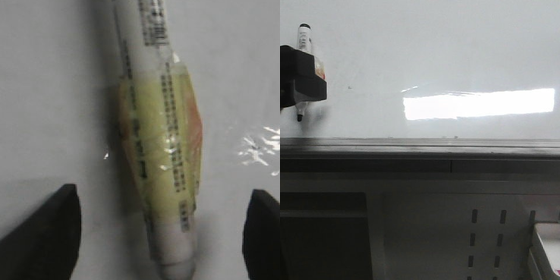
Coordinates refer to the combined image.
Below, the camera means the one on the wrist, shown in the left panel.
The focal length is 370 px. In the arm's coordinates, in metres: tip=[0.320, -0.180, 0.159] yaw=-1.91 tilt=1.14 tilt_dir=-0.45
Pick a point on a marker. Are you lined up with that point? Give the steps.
Marker: at (157, 139)
Spot straight below the gripper: (162, 214)
Gap right in the picture ~ -0.008 m
Gap up in the picture ~ 0.009 m
Picture right, in the arm's axes = (cos(yaw), sin(yaw)) = (cos(-1.91), sin(-1.91)) = (-0.333, -0.943)
Picture up, in the arm's axes = (-sin(yaw), cos(yaw)) = (0.943, -0.333)
Move = gap right * picture right + gap up * picture up = -0.008 * (-0.333, -0.943) + 0.009 * (0.943, -0.333) = (0.011, 0.005) m
Goal = tip + move = (0.320, -0.180) + (0.011, 0.005) = (0.331, -0.175) m
Length of the move = sqrt(0.011**2 + 0.005**2) = 0.012 m
Lined up (within 0.02 m)? 0.012 < 0.02, so yes
